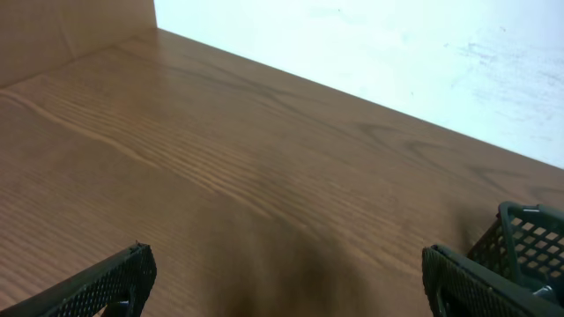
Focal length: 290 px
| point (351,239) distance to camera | 13 in |
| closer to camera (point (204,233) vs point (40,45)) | Point (204,233) |
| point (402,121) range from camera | 22 in |
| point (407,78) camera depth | 20 in |
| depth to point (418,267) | 13 in |
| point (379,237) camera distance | 14 in |
